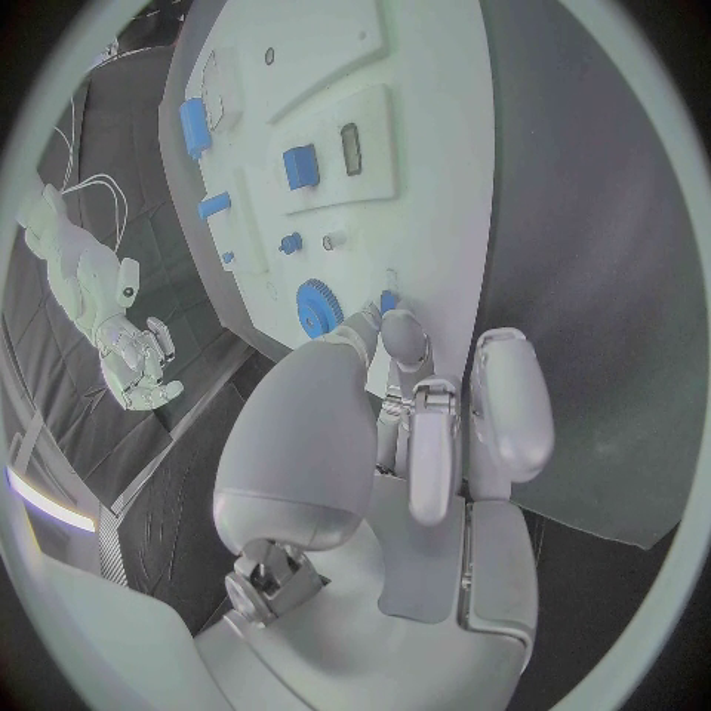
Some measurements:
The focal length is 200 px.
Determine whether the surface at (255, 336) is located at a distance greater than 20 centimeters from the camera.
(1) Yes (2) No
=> 1
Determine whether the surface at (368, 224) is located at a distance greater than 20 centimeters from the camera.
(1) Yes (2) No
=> 2
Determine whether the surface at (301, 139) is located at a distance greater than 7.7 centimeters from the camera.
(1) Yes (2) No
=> 1
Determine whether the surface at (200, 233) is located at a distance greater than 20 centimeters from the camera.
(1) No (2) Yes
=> 2
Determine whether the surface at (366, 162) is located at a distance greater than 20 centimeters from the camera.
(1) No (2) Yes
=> 1
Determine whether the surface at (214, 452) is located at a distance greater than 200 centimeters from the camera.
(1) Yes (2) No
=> 2
